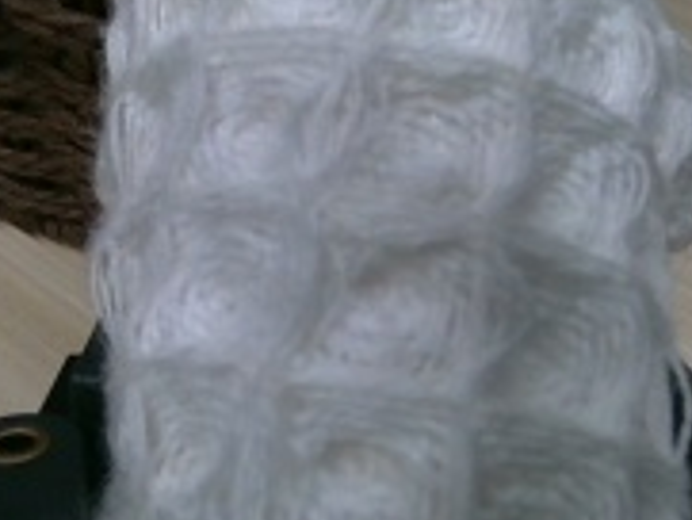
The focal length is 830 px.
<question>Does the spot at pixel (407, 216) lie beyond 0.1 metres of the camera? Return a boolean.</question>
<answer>false</answer>
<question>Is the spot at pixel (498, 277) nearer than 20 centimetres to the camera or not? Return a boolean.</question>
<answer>true</answer>
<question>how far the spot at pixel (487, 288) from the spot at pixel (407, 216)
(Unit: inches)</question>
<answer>Looks like 0.3 inches.</answer>
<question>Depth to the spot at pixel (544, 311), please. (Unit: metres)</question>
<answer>The camera is 0.066 metres from the spot at pixel (544, 311).</answer>
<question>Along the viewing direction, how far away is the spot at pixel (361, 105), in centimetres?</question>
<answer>6.7 centimetres or so.</answer>
